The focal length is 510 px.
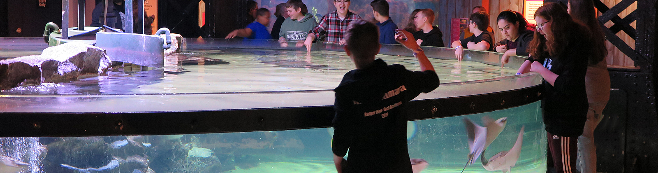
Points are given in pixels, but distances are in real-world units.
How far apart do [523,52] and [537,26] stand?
44.0 inches

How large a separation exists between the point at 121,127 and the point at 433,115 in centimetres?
120

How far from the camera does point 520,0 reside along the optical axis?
713 centimetres

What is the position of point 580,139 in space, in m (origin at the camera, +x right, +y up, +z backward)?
(1.34, -0.28, -2.69)

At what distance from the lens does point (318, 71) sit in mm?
3463

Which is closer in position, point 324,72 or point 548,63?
point 548,63

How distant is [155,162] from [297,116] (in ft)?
2.06

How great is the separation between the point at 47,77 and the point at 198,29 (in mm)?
6362

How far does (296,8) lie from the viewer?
6051 mm

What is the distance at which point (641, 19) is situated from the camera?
3.15 meters

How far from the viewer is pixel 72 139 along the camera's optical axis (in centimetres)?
201

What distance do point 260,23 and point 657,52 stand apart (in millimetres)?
5016

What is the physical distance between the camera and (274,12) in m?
9.34

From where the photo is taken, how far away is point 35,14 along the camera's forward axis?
809 cm

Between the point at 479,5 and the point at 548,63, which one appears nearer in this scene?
the point at 548,63

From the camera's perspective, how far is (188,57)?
15.4 ft

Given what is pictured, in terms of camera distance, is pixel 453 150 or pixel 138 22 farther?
pixel 138 22

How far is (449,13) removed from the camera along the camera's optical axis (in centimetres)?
877

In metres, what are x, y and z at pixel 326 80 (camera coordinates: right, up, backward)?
(-0.02, 0.03, -2.95)

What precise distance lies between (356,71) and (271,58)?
10.4 ft

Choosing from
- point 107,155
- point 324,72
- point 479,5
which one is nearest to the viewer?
point 107,155

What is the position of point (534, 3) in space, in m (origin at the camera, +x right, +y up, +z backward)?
(2.83, 1.14, -6.96)

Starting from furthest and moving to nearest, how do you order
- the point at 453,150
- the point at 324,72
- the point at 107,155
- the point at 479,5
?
the point at 479,5
the point at 324,72
the point at 453,150
the point at 107,155
